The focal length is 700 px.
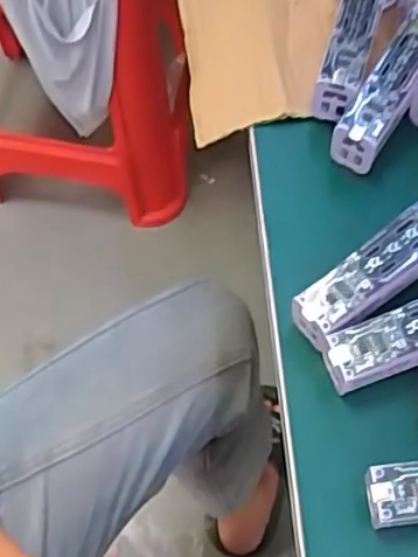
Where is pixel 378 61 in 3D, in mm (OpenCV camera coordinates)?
(97, -122, 416)

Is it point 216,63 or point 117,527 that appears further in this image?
point 117,527

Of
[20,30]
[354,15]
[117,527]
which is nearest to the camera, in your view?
[354,15]

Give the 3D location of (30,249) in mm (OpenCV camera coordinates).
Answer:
(-340, -52, 1366)

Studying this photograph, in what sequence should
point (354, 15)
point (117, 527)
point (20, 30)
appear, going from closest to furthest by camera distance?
point (354, 15) < point (117, 527) < point (20, 30)

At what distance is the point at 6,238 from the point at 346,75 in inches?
41.84

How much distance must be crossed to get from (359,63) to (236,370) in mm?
284

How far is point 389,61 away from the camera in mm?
413

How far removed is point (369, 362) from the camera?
0.33 m

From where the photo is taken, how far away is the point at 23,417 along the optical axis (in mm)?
536

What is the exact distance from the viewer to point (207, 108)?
446 millimetres

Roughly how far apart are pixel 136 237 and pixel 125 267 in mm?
60

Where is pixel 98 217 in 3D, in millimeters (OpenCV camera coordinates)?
(-206, -110, 1342)

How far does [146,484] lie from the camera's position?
1.849ft

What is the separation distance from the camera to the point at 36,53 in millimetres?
1043

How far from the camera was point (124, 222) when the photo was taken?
1.33 m

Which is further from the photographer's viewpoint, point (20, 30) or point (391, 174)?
point (20, 30)

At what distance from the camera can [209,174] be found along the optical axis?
132.5 cm

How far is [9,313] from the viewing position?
4.519ft

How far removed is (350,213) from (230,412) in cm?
23.9

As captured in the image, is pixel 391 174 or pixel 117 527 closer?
pixel 391 174

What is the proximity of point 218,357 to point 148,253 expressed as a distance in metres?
0.76

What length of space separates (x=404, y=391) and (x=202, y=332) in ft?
0.87
